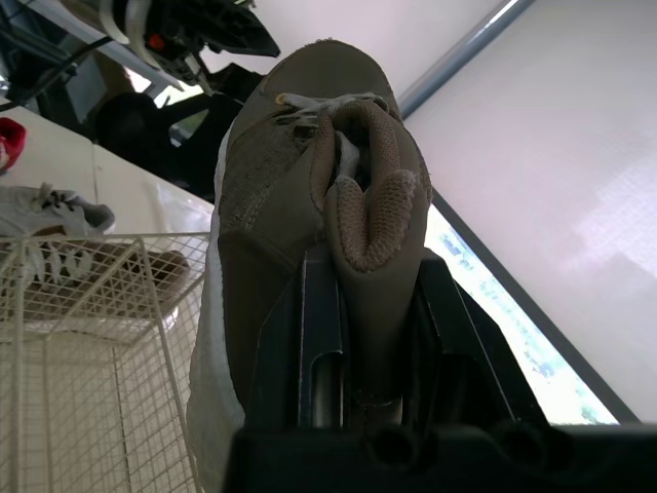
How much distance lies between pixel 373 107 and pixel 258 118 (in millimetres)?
62

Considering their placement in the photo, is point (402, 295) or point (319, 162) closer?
point (402, 295)

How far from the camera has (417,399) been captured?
7.0 centimetres

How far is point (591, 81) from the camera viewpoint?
2.932ft

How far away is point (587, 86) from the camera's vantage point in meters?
0.90

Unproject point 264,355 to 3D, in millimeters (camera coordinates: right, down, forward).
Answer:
(-10, 18, 63)

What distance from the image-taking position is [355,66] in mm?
163

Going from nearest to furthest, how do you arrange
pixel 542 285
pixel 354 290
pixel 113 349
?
pixel 354 290
pixel 113 349
pixel 542 285

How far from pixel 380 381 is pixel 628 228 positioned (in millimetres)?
949

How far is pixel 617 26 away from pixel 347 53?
1.05 meters

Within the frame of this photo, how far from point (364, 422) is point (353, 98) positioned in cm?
9.1

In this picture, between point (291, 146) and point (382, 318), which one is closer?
point (382, 318)

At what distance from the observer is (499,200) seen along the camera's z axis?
0.96 m

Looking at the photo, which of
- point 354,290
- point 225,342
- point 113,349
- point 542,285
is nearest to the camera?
point 354,290

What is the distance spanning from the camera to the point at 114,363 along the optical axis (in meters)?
0.43

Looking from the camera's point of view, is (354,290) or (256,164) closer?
(354,290)

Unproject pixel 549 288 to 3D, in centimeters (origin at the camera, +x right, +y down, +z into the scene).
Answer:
(48.8, 9.9, 86.3)

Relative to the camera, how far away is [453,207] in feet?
3.32

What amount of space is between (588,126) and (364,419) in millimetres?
1030

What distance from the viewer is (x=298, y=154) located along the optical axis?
0.396ft

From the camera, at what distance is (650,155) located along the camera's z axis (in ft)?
2.65

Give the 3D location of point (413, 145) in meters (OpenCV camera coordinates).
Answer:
(0.020, -0.023, 0.095)

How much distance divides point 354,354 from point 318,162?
49 mm
